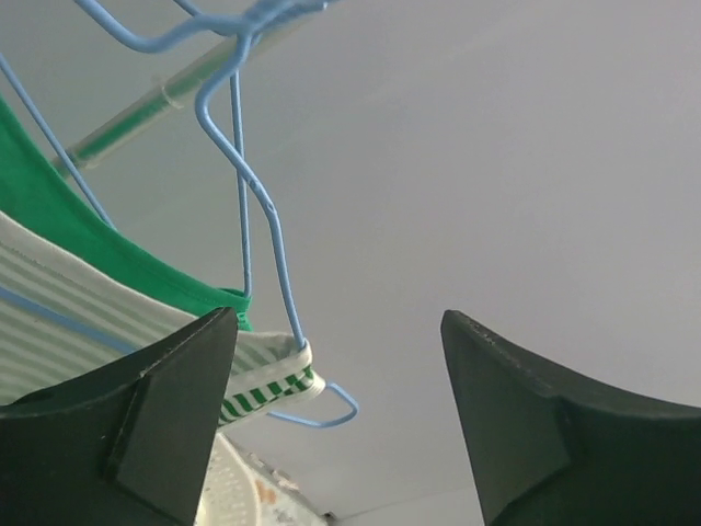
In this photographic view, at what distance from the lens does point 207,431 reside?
11.9 cm

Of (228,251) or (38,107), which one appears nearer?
(38,107)

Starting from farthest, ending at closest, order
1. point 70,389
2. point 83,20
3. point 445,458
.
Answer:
point 445,458
point 83,20
point 70,389

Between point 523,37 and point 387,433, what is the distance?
2.188 feet

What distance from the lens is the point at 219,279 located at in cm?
58.4

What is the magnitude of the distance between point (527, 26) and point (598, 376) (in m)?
0.57

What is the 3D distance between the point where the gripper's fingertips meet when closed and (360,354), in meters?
0.54

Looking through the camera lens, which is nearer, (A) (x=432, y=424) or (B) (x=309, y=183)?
(B) (x=309, y=183)

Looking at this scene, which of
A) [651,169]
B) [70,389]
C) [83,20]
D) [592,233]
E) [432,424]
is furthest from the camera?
[432,424]

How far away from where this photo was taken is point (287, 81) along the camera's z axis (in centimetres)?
44.0

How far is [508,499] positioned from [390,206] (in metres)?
0.45

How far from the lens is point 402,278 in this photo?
59.0 centimetres

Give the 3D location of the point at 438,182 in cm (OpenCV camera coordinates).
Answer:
(11.4, -9.9, 50.6)

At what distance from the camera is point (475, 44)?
0.42m

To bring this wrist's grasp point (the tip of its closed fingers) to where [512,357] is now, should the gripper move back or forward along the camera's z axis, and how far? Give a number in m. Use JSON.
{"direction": "back", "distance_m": 0.052}

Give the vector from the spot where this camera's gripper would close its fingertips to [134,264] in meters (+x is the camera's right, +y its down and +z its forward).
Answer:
(-0.121, -0.019, 0.101)

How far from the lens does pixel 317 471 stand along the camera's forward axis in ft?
2.89

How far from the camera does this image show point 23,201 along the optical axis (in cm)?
24.2

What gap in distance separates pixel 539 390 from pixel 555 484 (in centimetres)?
1.6

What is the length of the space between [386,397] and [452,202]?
378mm

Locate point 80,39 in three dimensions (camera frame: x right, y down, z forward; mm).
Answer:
(-253, -220, 411)

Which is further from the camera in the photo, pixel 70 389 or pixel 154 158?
pixel 154 158

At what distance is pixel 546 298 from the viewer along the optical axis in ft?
2.00

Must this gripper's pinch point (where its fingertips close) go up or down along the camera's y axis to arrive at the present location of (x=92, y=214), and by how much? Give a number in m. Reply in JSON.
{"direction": "up", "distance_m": 0.048}

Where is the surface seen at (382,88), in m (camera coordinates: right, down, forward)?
(0.042, -0.185, 0.444)

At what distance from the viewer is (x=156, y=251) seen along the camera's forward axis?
553mm

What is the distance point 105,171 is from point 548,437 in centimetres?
53.2
